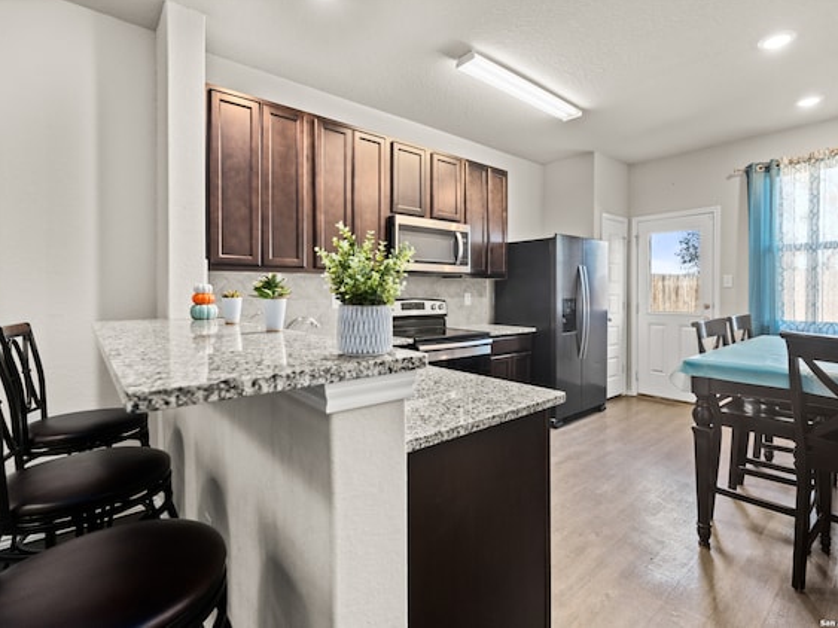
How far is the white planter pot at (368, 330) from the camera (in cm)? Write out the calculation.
Edges: (336, 330), (392, 330)
Real size ~ 10.4 cm
Size in pixels = 392 - 336 = 56 px
Focal length ~ 440 px
Depth = focal length * real size / size in pixels = 440 * 10.4 / 56 = 81.7 cm
